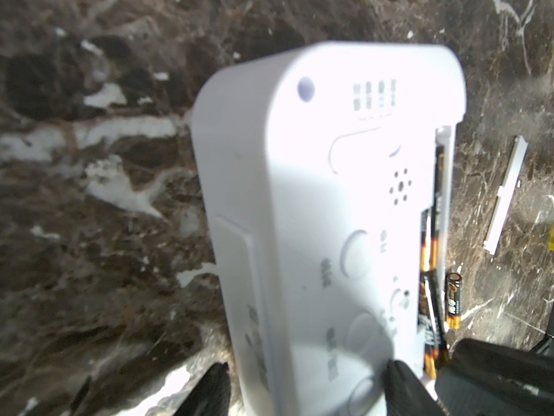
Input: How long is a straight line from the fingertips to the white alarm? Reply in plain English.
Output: Distance from the claw tips to the white alarm is estimated at 0.076 m.
